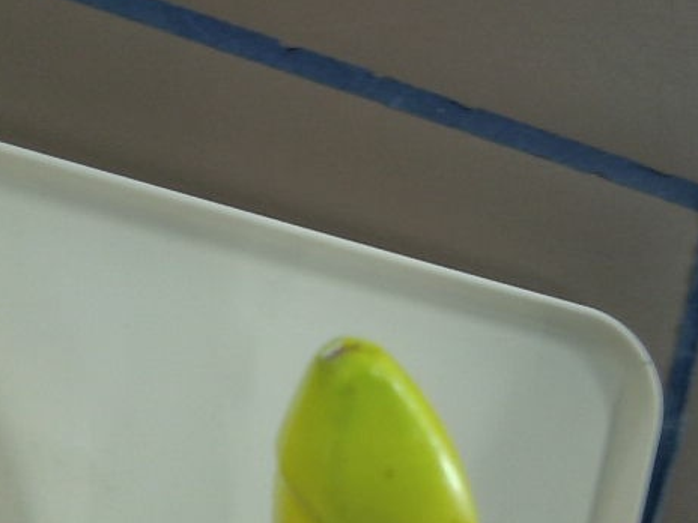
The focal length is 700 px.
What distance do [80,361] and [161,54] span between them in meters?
0.096

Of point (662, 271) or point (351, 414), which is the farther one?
point (662, 271)

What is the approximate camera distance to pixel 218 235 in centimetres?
21.2

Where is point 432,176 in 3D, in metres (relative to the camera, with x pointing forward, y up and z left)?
(0.225, 0.027, -0.026)

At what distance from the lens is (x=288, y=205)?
218mm

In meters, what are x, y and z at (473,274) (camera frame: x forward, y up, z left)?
(0.224, -0.004, -0.039)

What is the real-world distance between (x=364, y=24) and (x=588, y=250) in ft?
0.334

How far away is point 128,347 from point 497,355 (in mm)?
114

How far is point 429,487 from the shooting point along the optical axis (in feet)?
0.372

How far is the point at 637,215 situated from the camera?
9.20 inches

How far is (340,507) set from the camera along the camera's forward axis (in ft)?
0.326

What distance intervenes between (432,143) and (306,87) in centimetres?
4.3

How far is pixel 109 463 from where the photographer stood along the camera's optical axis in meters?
0.204

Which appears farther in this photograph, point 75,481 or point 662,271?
point 662,271

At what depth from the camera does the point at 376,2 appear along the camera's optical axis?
8.93 inches

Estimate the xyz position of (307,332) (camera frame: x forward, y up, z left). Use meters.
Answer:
(0.214, -0.022, 0.013)

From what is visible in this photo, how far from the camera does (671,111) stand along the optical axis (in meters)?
0.238

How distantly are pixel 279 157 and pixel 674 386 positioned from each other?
0.486ft

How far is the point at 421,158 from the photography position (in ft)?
0.739

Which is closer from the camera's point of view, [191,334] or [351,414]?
[351,414]

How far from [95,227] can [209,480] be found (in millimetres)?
83

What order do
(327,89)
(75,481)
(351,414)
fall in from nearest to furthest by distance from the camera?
1. (351,414)
2. (75,481)
3. (327,89)

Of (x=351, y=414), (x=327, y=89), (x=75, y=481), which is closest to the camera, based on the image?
(x=351, y=414)
